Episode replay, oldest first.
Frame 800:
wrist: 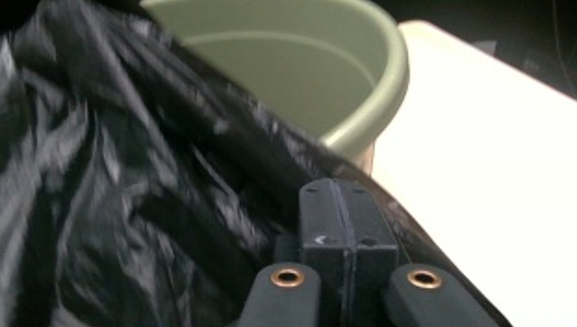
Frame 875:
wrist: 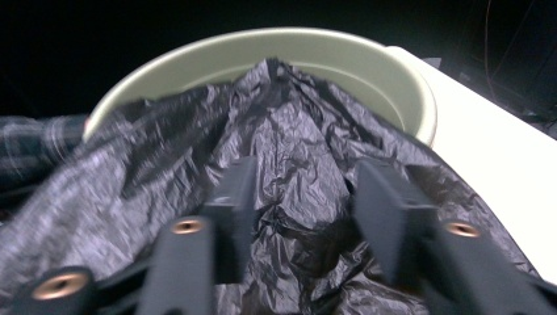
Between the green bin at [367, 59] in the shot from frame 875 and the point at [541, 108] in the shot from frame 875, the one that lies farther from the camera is the point at [541, 108] in the shot from frame 875.
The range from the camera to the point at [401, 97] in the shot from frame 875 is 207 mm.
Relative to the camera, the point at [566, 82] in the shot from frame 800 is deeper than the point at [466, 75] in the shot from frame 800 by 957 mm.
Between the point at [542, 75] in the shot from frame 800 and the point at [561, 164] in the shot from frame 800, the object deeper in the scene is the point at [542, 75] in the shot from frame 800.
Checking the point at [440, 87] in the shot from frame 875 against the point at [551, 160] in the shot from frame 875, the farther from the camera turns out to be the point at [440, 87] in the shot from frame 875.
